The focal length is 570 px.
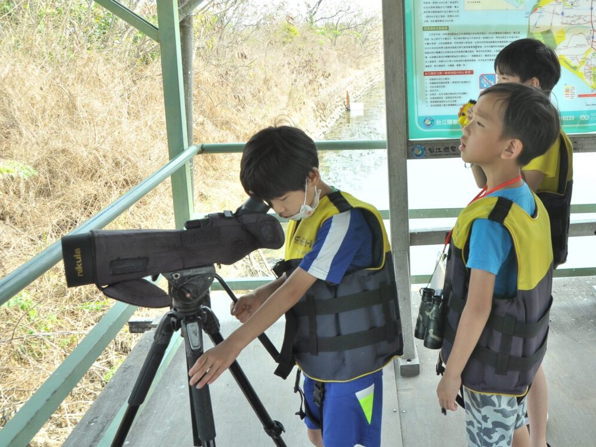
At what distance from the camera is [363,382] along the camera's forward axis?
4.77ft

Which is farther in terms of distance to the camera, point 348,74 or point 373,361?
point 348,74

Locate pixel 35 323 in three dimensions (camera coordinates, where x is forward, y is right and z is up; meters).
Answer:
(4.82, -2.22, -0.85)

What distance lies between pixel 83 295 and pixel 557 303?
13.0ft

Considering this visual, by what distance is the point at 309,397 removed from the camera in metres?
1.57

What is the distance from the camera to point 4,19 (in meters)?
6.02

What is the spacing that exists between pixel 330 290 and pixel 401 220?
3.37 ft

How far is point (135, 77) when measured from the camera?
6.59m

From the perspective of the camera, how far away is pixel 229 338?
45.9 inches

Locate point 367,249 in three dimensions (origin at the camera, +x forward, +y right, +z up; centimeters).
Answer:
(140, 17, -6)

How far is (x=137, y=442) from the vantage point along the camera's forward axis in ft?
6.45

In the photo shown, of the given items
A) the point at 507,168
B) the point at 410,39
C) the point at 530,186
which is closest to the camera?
the point at 507,168

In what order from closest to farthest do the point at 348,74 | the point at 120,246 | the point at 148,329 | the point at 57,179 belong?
the point at 120,246
the point at 148,329
the point at 57,179
the point at 348,74

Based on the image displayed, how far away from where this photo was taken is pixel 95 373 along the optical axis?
4.72 meters

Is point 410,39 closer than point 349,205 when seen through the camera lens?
No

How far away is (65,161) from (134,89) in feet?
4.12

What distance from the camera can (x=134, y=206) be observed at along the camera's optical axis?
5904 millimetres

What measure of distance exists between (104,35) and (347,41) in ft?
9.40

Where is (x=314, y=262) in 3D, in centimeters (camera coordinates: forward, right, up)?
(128, 4, -9)

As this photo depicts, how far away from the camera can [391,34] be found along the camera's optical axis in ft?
7.09

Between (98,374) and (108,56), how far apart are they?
3665 millimetres

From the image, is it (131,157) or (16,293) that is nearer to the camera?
(16,293)

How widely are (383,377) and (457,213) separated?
0.97 m
